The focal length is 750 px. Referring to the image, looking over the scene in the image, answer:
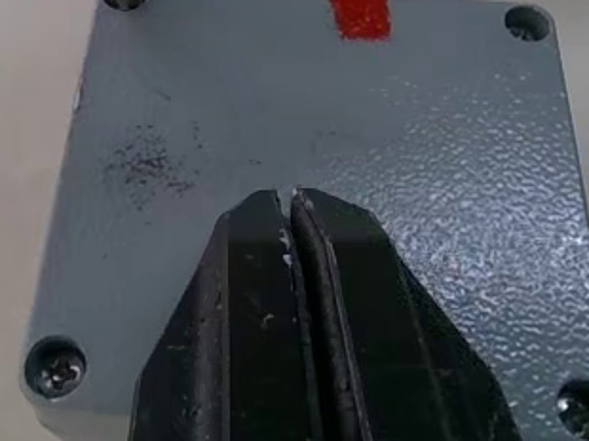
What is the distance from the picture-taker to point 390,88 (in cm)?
11.8

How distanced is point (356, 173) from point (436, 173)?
0.039 feet

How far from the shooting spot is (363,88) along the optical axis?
0.117 meters

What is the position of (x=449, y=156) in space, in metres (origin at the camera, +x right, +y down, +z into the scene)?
(0.023, -0.010, 0.114)

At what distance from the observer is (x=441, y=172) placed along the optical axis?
0.112 meters

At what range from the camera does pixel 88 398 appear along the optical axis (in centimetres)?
9.1

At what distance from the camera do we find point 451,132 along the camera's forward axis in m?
0.116

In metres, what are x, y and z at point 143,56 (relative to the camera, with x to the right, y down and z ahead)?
(-0.024, -0.026, 0.114)

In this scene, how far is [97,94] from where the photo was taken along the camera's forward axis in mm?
109

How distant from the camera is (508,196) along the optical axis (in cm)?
11.2

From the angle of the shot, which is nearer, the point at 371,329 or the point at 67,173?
the point at 371,329

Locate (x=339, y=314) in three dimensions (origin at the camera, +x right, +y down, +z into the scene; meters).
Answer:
(0.004, 0.009, 0.071)

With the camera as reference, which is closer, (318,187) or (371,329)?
(371,329)

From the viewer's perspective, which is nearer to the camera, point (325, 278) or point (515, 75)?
point (325, 278)

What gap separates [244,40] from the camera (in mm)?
118

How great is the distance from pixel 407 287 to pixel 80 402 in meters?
0.042

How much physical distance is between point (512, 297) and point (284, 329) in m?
0.046

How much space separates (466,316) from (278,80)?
4.4cm

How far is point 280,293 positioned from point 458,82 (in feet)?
0.197

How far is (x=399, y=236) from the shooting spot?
0.104m
